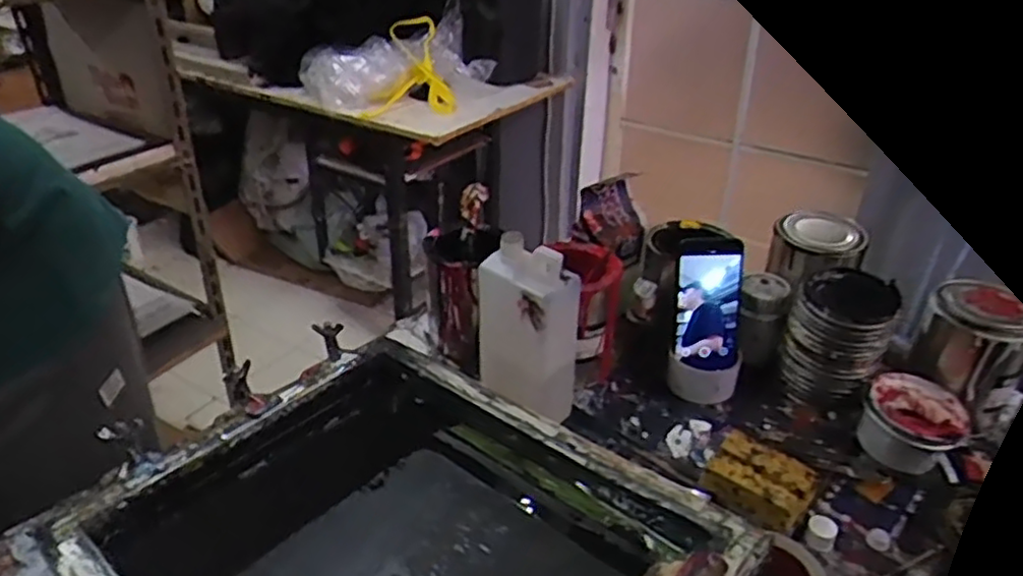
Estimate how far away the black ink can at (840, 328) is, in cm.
81.1
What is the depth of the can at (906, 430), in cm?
76.9
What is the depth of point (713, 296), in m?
0.804
